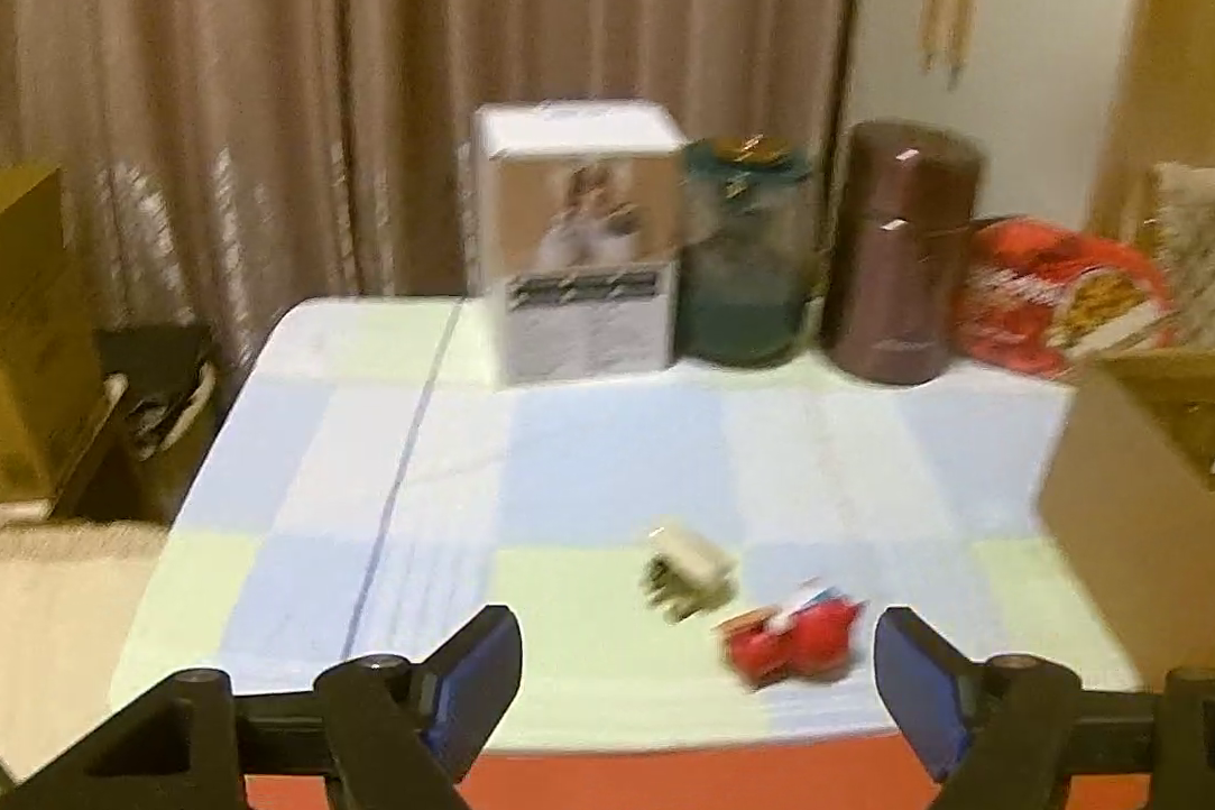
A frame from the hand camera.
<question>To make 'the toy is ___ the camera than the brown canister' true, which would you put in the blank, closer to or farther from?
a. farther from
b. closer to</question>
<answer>b</answer>
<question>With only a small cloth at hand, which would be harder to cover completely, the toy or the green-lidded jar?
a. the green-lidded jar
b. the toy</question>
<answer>a</answer>
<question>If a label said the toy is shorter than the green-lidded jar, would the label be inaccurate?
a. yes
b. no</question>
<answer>b</answer>
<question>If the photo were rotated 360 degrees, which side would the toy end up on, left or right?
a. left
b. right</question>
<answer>b</answer>
